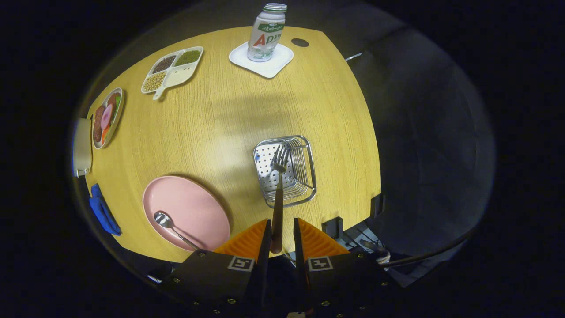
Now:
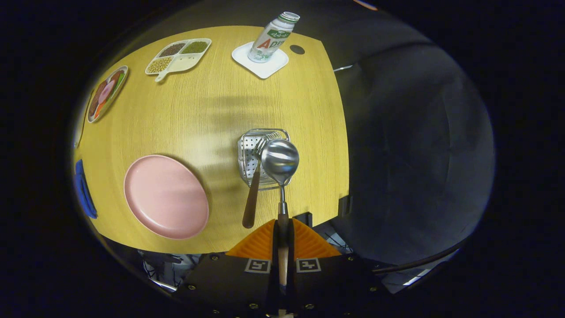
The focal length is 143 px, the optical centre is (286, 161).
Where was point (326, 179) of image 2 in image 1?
[356, 180]
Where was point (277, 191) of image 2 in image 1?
[303, 199]
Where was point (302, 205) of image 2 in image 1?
[331, 210]
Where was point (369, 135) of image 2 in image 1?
[395, 126]
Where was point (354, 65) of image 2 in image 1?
[364, 52]
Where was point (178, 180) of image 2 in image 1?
[195, 198]
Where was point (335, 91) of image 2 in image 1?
[352, 81]
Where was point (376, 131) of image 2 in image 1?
[402, 121]
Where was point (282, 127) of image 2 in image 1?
[300, 131]
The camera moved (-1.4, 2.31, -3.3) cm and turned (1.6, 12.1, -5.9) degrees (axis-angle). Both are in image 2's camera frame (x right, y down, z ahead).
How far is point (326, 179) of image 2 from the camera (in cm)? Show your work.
Match in image 1: (356, 180)
Lens distortion: too large to triangulate
Depth by eye ≈ 40.8 cm
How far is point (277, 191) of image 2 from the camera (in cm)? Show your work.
Match in image 1: (303, 199)
Lens distortion: too large to triangulate
Depth by eye ≈ 34.0 cm
